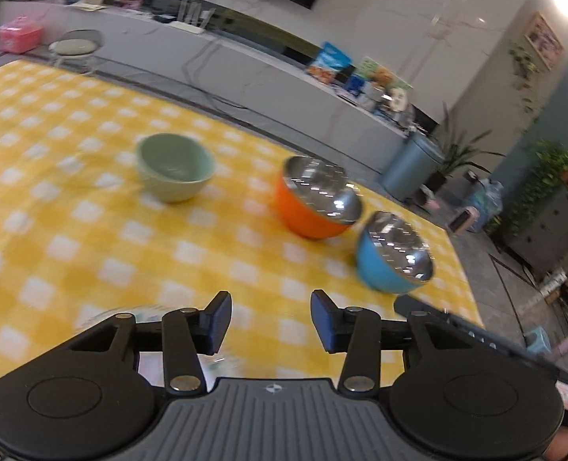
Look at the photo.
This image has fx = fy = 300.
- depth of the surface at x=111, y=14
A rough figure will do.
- 111 cm
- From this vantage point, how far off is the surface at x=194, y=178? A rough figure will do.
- 35 cm
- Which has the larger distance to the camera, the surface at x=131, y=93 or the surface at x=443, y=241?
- The surface at x=443, y=241
